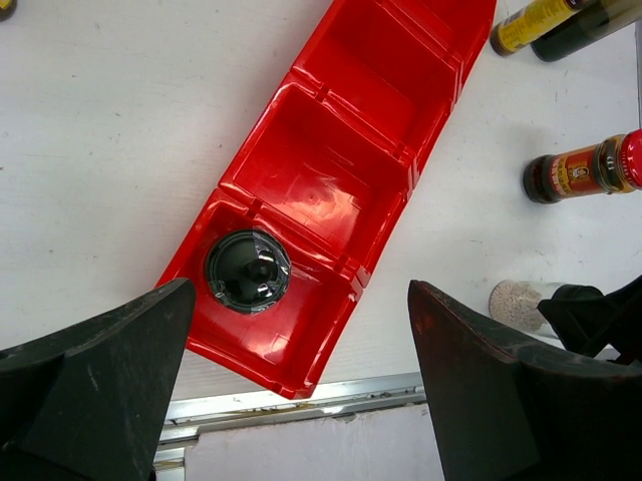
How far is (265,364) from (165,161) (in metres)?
0.21

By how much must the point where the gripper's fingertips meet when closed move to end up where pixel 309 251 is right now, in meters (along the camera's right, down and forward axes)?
(0.002, -0.011, 0.188)

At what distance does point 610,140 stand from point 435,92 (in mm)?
200

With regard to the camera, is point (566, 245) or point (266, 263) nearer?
point (266, 263)

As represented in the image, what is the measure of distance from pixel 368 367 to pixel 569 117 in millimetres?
468

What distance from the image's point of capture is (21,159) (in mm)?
331

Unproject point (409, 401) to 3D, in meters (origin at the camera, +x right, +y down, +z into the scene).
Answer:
(0.113, 0.184, 0.459)

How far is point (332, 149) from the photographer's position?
403mm

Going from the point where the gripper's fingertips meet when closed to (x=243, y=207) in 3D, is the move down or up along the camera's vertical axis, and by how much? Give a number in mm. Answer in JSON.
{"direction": "up", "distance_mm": 46}

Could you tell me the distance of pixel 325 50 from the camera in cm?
42.9

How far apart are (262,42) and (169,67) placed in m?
0.10

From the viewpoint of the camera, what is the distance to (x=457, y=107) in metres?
0.50

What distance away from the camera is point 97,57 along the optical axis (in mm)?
354

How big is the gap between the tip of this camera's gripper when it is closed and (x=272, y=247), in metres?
0.14

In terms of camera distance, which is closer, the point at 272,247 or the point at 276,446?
the point at 272,247

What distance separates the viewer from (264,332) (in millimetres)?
397

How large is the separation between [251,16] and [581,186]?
42.2 cm

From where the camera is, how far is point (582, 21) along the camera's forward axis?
1.591 ft

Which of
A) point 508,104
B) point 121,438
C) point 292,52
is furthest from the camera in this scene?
point 508,104

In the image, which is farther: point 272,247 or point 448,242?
point 448,242

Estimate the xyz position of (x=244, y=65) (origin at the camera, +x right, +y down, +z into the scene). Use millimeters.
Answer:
(-71, -184, 402)

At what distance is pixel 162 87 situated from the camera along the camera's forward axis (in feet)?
1.22

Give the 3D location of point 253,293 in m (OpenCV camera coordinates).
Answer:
(-0.043, 0.035, 0.281)

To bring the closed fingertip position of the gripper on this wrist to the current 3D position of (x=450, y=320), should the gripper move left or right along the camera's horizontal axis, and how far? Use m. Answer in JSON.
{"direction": "right", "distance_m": 0.042}

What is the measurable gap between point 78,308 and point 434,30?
0.50m

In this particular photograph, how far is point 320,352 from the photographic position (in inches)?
14.86

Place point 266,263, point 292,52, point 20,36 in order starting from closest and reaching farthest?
1. point 266,263
2. point 20,36
3. point 292,52
